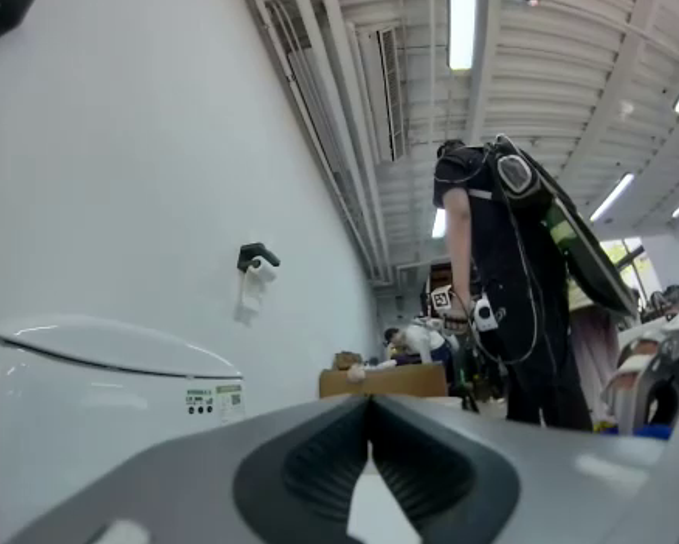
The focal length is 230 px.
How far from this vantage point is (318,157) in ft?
6.912

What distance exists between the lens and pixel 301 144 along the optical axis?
1799 mm

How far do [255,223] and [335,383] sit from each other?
105.1 centimetres

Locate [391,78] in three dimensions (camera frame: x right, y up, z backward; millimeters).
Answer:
(390, 1584, -1560)

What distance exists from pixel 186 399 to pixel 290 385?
93.3 centimetres

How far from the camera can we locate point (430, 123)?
1965 mm

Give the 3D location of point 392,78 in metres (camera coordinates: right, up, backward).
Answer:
(0.402, 1.584, -1.559)

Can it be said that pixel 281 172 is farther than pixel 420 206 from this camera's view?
No

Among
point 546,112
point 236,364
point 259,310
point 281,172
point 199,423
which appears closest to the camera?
point 199,423

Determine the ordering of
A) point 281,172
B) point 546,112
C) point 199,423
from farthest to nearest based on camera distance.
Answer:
point 546,112 → point 281,172 → point 199,423

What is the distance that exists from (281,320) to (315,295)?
21.21 inches

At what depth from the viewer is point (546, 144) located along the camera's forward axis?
207.0 cm

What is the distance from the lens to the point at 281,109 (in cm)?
144.4

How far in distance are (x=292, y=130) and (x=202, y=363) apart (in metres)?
1.771

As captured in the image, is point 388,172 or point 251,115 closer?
point 251,115

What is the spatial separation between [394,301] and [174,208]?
12.872 ft

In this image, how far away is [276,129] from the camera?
1.353 m

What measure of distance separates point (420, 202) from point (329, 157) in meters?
1.596

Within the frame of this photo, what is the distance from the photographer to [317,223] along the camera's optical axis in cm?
193.5

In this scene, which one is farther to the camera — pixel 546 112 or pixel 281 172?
pixel 546 112

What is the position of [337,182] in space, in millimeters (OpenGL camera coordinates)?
(-34, 980, -2462)

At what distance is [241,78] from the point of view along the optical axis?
0.964 meters

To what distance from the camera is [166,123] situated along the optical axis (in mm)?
577
